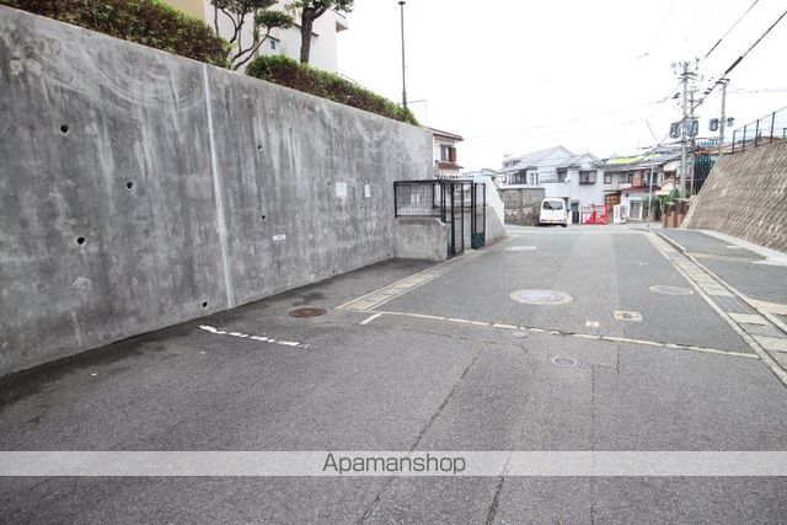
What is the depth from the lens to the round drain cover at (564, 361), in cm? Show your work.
Edges: (550, 361), (577, 361)
True size parallel to the image plane ~ 35.3 cm
Size in pixels = 577 - 550 = 27 px
Focal length ~ 410 px
Distance from the camera = focal length * true size / size in pixels = 410 * 35.3 / 27 = 536.0 cm
